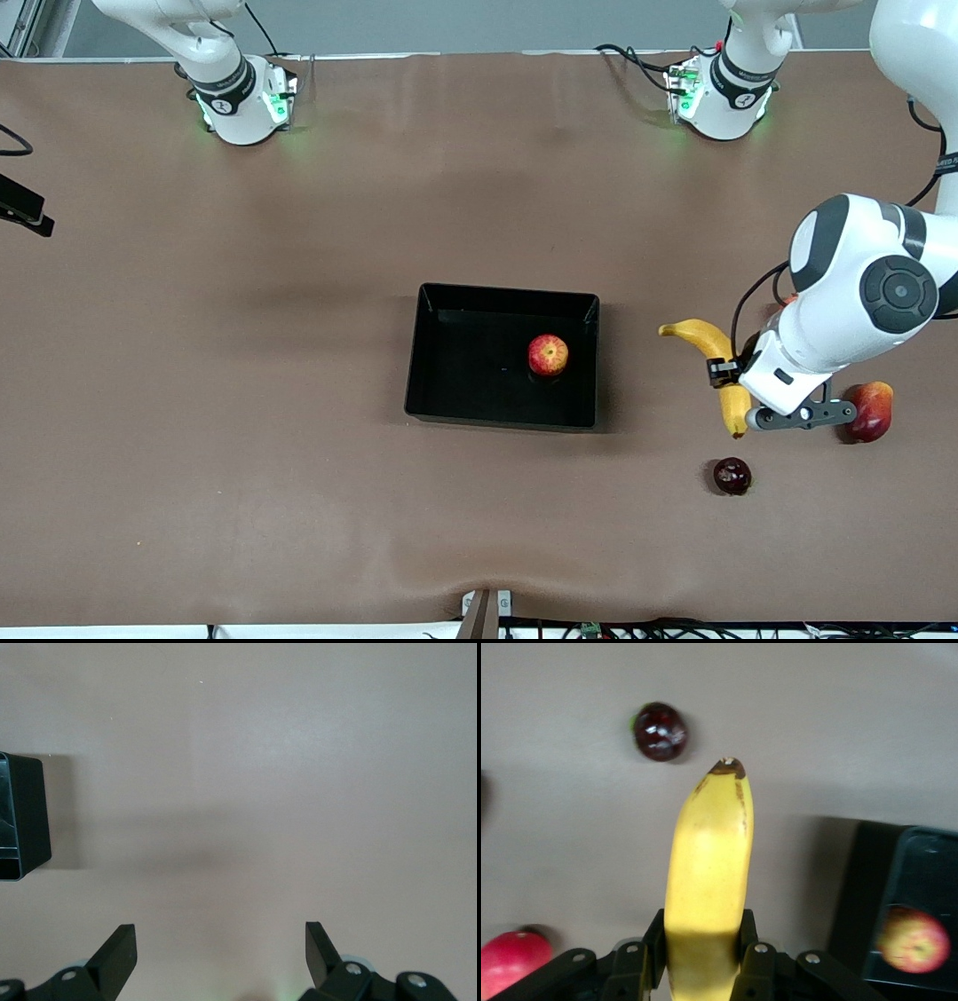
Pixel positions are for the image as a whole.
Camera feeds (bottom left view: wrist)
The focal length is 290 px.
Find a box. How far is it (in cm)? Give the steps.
Location: (27, 814)
Opposite edges: (25, 756), (25, 874)
Apparent span = 874 - 756 = 118 px
True span ≈ 22.8 cm
Depth = focal length · true span / apparent span = 290 · 22.8 / 118 = 56.0 cm
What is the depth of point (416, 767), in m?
0.593
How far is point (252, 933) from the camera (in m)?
0.668
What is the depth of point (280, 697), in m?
0.574
